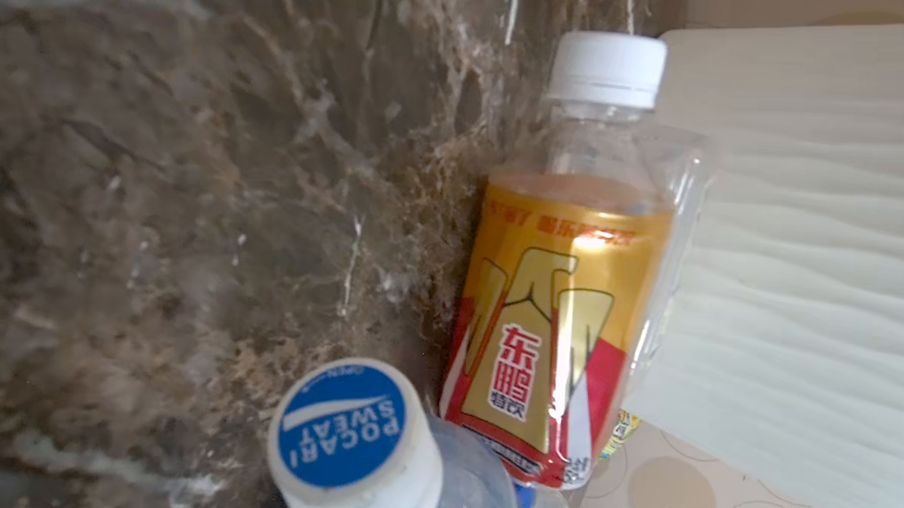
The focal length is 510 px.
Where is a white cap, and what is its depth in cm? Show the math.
Location: (355, 461)
Endpoints: (280, 490), (429, 431)
Size in pixels = √((429 - 280)² + (490 - 431)²) = 160 px
Actual size ≈ 2.8 cm
Depth = focal length × actual size / size in pixels = 510 × 2.8 / 160 = 8.9 cm
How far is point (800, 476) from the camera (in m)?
0.24
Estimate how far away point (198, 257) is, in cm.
9.4
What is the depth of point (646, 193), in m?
0.15
